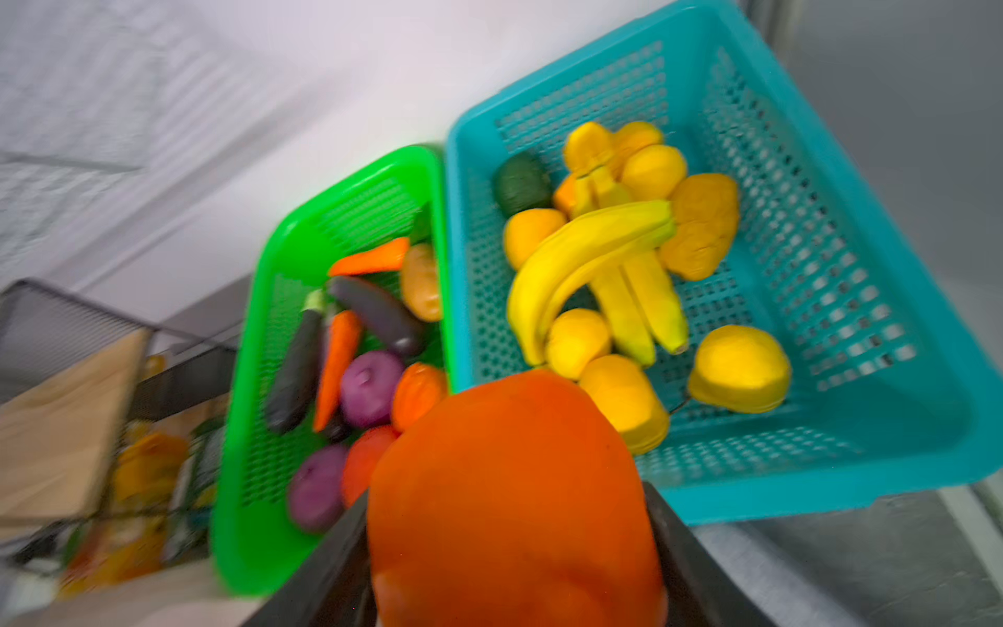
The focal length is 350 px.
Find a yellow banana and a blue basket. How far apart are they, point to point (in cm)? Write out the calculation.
Yellow banana: pixel (649, 281), depth: about 28.8 cm
Blue basket: pixel (886, 423), depth: about 18.5 cm
Difference across the image: about 11.2 cm
Depth difference = 28.8 - 18.5 = 10.3 cm
Straight-line distance = sqrt(difference across the image^2 + depth difference^2) = sqrt(11.2^2 + 10.3^2) = 15.2 cm
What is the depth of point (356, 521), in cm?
7.6
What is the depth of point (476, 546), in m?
0.06
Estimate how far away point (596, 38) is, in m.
0.32
